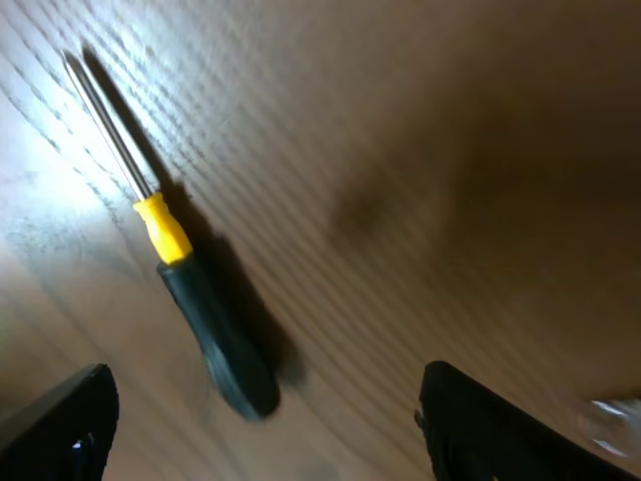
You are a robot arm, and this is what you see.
* **distance from fingertips to the black tool handle at (242, 373):** 0.075 meters
